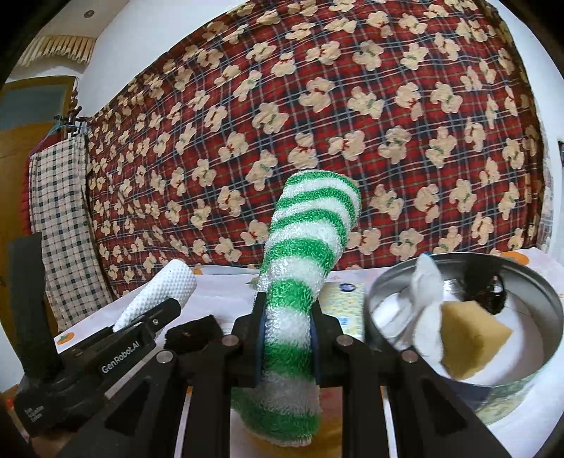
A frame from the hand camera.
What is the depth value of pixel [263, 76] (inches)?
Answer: 14.6 in
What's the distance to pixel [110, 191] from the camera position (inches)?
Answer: 28.4 in
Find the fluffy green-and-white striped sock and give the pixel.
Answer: [304, 267]
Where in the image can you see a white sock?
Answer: [165, 288]
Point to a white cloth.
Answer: [428, 285]
